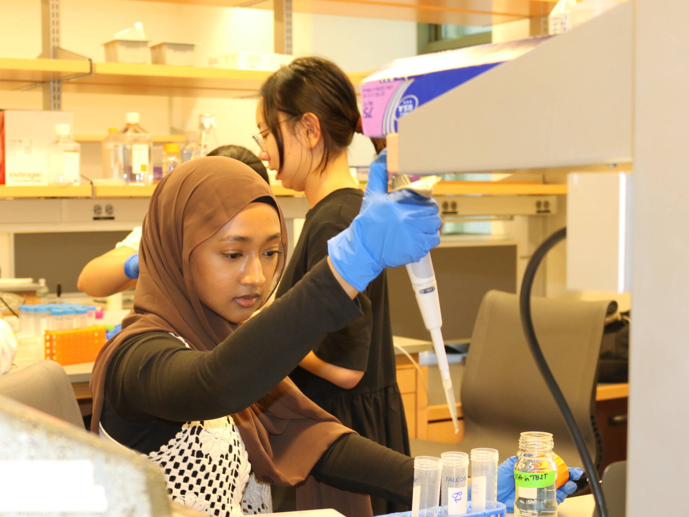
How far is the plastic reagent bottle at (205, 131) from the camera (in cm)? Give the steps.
Edges: (204, 114), (205, 155)
True size ≈ 16.2 cm
Size in the image = √((205 − 204)² + (155 − 114)²) = 41 px
Focal length ≈ 860 px
Distance = focal length × true size ÷ size in the image = 860 × 16.2 ÷ 41 = 339.8 cm
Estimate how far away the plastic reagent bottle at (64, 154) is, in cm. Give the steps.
Edges: (64, 123), (65, 184)
True size ≈ 22.1 cm
Size in the image = √((65 − 64)² + (184 − 123)²) = 61 px
Distance = focal length × true size ÷ size in the image = 860 × 22.1 ÷ 61 = 311.6 cm
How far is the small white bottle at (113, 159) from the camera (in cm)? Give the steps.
Edges: (113, 128), (114, 182)
True size ≈ 21.0 cm
Size in the image = √((114 − 113)² + (182 − 128)²) = 54 px
Distance = focal length × true size ÷ size in the image = 860 × 21.0 ÷ 54 = 334.4 cm
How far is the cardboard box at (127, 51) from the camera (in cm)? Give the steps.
Edges: (104, 50), (150, 52)
True size ≈ 17.2 cm
Size in the image = √((150 − 104)² + (52 − 50)²) = 46 px
Distance = focal length × true size ÷ size in the image = 860 × 17.2 ÷ 46 = 321.6 cm
